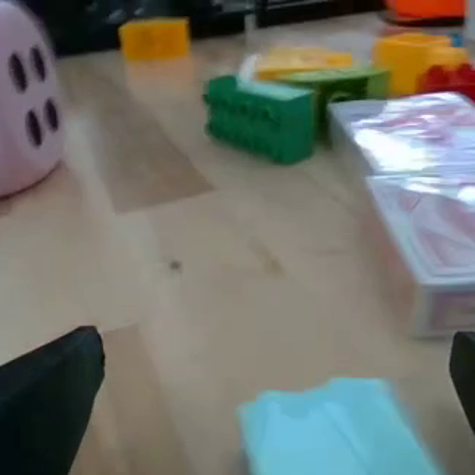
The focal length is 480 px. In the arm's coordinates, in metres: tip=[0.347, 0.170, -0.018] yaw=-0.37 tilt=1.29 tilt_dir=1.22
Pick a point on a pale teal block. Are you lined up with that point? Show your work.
Pale teal block: pixel (340, 450)
Where the gripper would land if lowered vertically: (283, 421)
Offset right in the image: about 0.010 m
Offset up in the image: about -0.022 m
Image right, in the arm's axes = (cos(yaw), sin(yaw)) = (cos(-0.37), sin(-0.37)) = (0.932, -0.362)
Image up, in the arm's axes = (-sin(yaw), cos(yaw)) = (0.362, 0.932)
Move = offset right * image right + offset up * image up = 0.010 * (0.932, -0.362) + (-0.022) * (0.362, 0.932) = (0.001, -0.024) m
Target = tip + move = (0.347, 0.170) + (0.001, -0.024) = (0.348, 0.146) m
Distance to move = sqrt(0.001^2 + (-0.024)^2) = 0.024 m
Lined up (within 0.02 m)? 0.024 >= 0.02, so no
